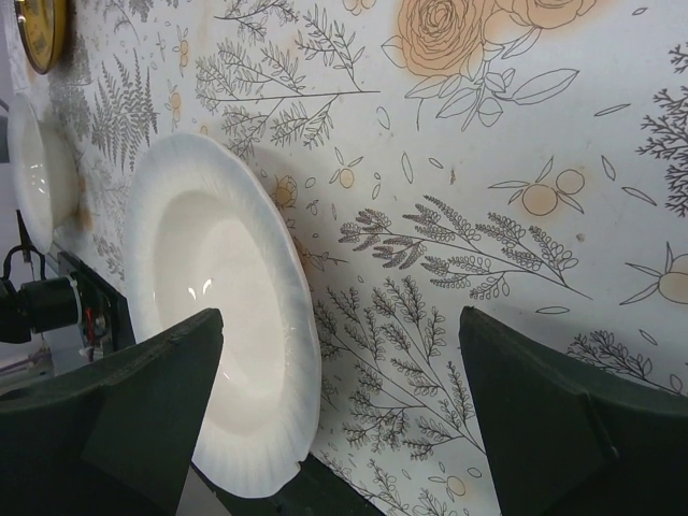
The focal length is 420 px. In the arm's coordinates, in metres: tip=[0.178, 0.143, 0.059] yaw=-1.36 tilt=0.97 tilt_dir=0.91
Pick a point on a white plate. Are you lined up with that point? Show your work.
White plate: at (209, 241)
Where the gripper would land if lowered straight down: (417, 291)
Offset right in the picture ≈ -0.159 m
Offset up in the picture ≈ 0.008 m
Picture right, in the arm's axes = (cos(yaw), sin(yaw)) = (cos(-1.36), sin(-1.36)) = (0.209, -0.978)
Picture up, in the arm's axes = (-sin(yaw), cos(yaw)) = (0.978, 0.209)
Move = offset right × picture right + offset up × picture up = -0.159 × (0.209, -0.978) + 0.008 × (0.978, 0.209) = (-0.025, 0.157) m
Target = tip + move = (0.178, 0.143) + (-0.025, 0.157) = (0.153, 0.300) m
Distance to move = √((-0.025)² + 0.157²) = 0.159 m
Lined up (within 0.02 m)? 0.159 ≥ 0.02, so no
